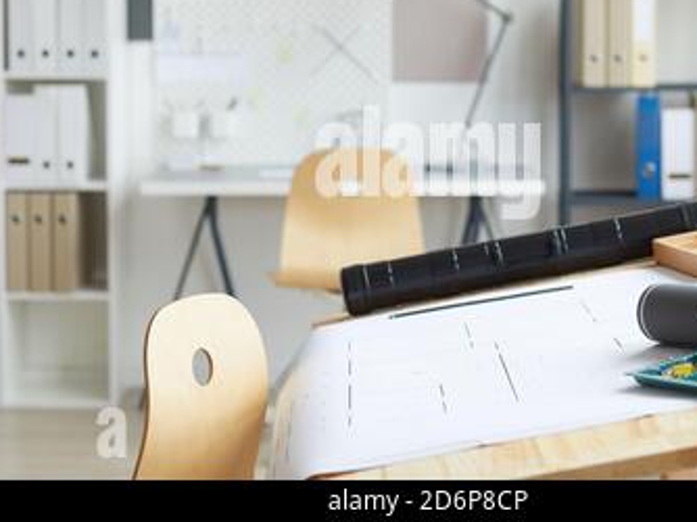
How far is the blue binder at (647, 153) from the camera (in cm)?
493.0
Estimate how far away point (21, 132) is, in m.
4.99
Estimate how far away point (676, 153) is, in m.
4.93
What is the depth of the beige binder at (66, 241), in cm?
501.2
